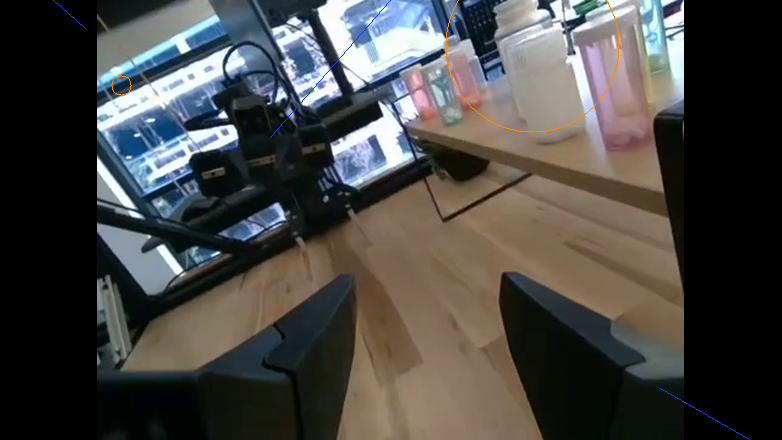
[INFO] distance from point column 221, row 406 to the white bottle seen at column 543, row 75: 9.2 in
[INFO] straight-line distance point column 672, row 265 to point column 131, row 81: 141.3 in
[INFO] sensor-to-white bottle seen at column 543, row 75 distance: 8.8 in
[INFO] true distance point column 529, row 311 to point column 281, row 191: 28.0 in
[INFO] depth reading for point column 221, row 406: 1.5 in
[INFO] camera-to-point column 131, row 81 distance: 117.1 in
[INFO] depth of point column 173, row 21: 114.9 in
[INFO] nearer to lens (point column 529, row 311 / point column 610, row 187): Point column 529, row 311
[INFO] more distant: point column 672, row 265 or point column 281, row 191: Point column 281, row 191
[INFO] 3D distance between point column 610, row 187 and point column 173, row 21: 138.9 in
